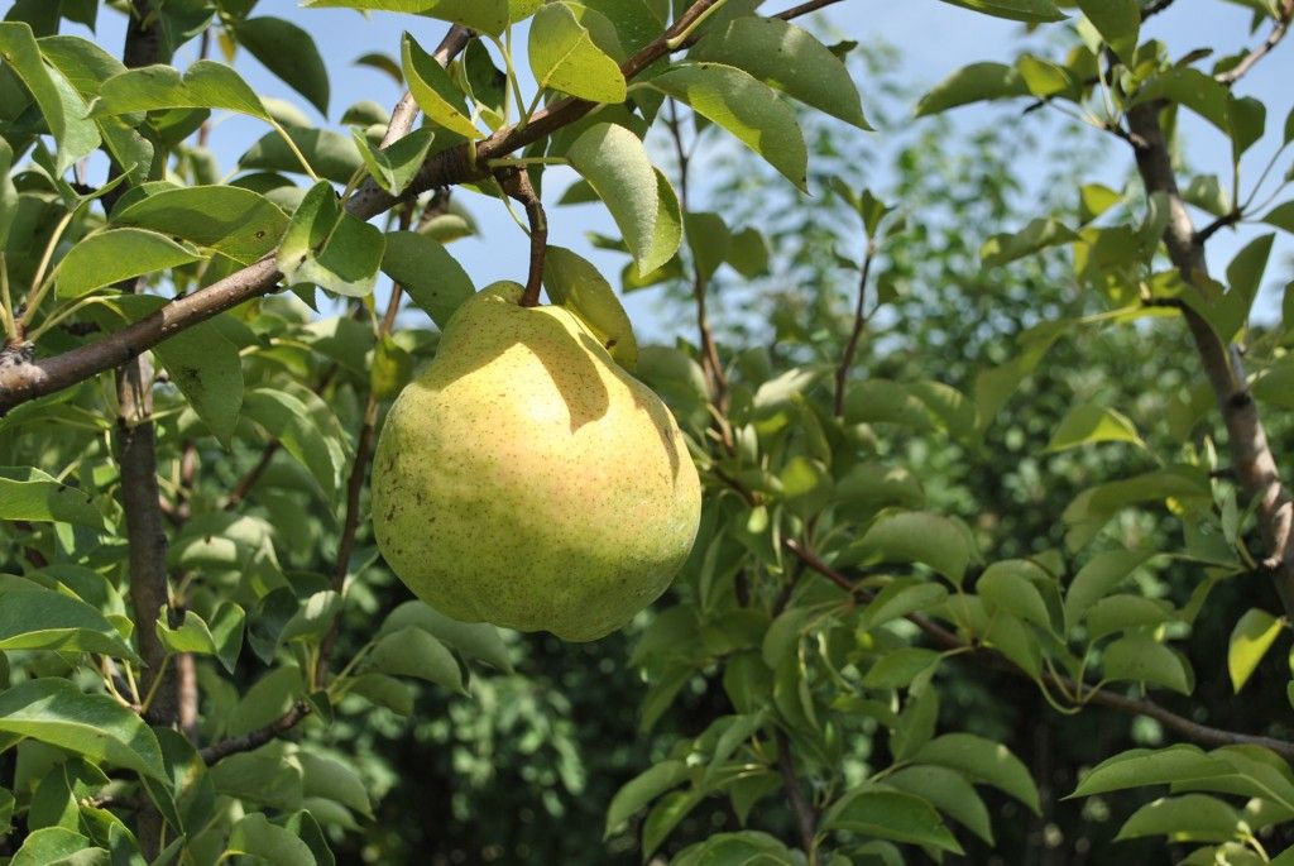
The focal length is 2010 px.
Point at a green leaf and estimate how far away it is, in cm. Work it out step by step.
Position in the image: (786, 63)
Endpoints: (712, 30), (871, 127)
Apparent span = √((871 − 712)² + (127 − 30)²) = 186 px
Physical span ≈ 4.8 cm
Distance = focal length × physical span ÷ apparent span = 2010 × 4.8 ÷ 186 = 51.9 cm
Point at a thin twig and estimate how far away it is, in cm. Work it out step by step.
Position in the image: (856, 330)
Endpoints: (837, 416), (872, 239)
Apparent span = √((872 − 837)² + (416 − 239)²) = 180 px
Physical span ≈ 7.2 cm
Distance = focal length × physical span ÷ apparent span = 2010 × 7.2 ÷ 180 = 80.4 cm
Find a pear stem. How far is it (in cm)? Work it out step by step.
Position in the image: (537, 226)
Endpoints: (518, 166), (538, 305)
Apparent span = √((538 − 518)² + (305 − 166)²) = 140 px
Physical span ≈ 3.8 cm
Distance = focal length × physical span ÷ apparent span = 2010 × 3.8 ÷ 140 = 54.6 cm
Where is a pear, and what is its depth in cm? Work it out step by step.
Position in the image: (531, 477)
Endpoints: (445, 326), (622, 625)
Apparent span = √((622 − 445)² + (625 − 326)²) = 347 px
Physical span ≈ 8.8 cm
Distance = focal length × physical span ÷ apparent span = 2010 × 8.8 ÷ 347 = 51.0 cm
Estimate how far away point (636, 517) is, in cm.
51.1
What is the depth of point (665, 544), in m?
0.52
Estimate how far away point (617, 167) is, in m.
0.50
